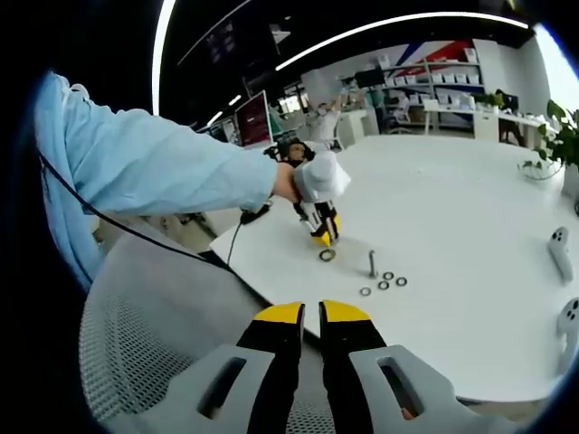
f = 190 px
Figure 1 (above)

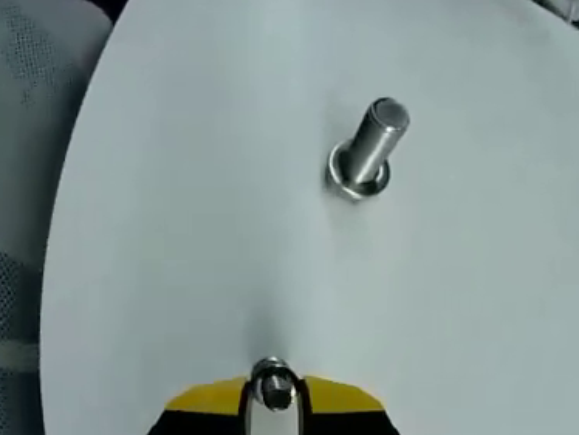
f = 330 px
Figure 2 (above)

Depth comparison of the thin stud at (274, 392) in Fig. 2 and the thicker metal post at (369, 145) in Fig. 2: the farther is the thicker metal post.
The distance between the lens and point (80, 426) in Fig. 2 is 13 cm.
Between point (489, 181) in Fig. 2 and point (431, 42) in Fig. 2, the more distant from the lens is point (431, 42) in Fig. 2.
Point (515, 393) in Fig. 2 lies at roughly 16 cm from the camera.
